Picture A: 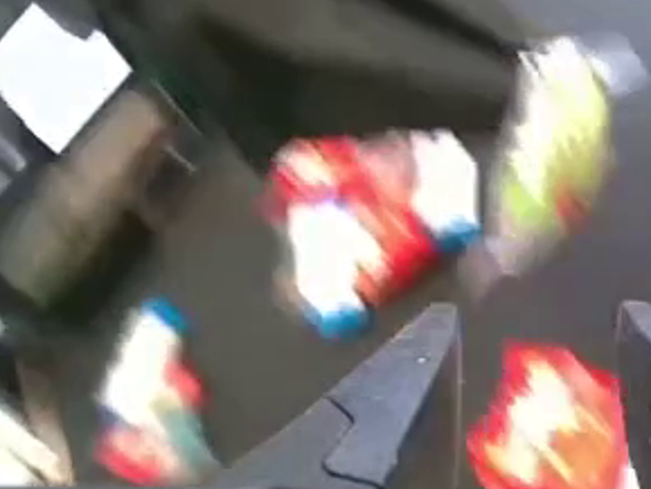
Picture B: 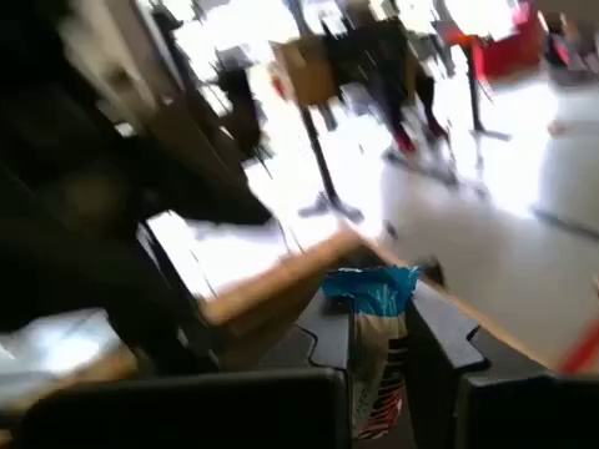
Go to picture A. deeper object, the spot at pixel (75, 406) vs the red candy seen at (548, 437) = spot at pixel (75, 406)
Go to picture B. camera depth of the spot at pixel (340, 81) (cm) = 237.2
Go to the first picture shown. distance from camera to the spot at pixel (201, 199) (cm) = 65.4
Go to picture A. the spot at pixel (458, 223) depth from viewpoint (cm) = 45.3
